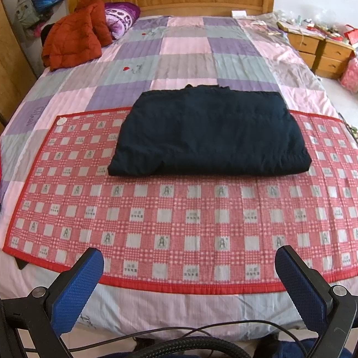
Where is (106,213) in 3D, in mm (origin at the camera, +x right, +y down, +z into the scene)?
(-203, 94, 464)

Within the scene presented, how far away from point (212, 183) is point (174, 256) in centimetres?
21.8

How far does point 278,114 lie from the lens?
49.8 centimetres

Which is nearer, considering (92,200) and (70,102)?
(92,200)

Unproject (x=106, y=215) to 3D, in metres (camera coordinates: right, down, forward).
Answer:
(-0.202, 0.100, 0.461)

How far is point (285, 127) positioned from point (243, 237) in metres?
0.363

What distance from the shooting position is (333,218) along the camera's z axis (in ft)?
1.241

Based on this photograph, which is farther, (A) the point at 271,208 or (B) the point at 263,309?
(A) the point at 271,208

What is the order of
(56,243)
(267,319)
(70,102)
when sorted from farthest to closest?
1. (70,102)
2. (56,243)
3. (267,319)

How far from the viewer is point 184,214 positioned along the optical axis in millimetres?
447

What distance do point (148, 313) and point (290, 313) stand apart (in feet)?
1.172

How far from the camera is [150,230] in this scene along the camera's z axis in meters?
0.434

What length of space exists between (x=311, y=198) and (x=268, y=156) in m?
0.191

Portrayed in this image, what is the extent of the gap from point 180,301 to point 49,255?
1.358 ft

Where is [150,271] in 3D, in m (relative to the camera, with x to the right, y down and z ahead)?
(-0.072, 0.222, 0.385)

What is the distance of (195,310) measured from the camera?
1.075 feet

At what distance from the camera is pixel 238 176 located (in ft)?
1.582

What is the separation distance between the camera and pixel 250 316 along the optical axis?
0.996ft

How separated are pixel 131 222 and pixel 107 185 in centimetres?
14.3

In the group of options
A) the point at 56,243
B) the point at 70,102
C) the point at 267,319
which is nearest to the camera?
the point at 267,319

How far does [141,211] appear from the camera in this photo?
46.1 centimetres

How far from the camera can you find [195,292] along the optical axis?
35.3cm

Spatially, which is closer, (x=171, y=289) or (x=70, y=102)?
(x=171, y=289)
